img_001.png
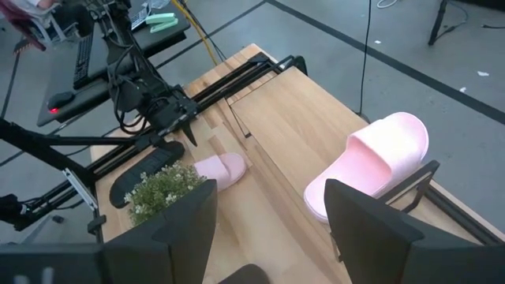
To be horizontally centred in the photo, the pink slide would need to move left.
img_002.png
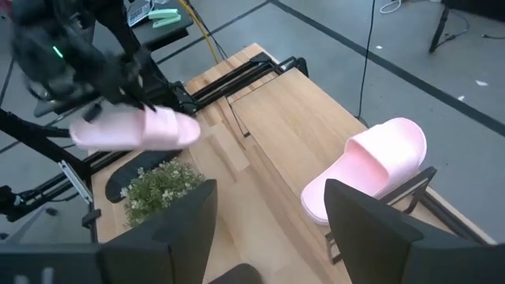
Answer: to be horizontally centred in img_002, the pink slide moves left.
